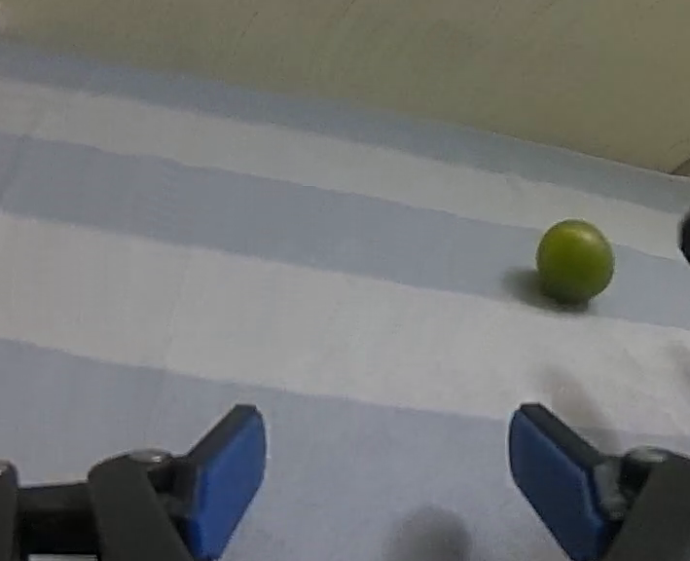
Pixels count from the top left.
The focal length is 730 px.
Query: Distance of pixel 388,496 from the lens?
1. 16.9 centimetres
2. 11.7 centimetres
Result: 1
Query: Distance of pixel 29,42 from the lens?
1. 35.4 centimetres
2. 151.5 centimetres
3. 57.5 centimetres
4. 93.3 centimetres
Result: 1
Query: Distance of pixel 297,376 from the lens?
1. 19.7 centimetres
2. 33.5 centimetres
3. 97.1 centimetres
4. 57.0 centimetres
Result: 1
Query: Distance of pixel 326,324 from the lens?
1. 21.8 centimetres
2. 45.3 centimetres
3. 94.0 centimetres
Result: 1
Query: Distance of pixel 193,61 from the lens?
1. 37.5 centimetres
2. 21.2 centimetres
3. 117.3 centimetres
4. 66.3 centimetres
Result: 1
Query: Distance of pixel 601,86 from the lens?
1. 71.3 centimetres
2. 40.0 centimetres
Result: 2
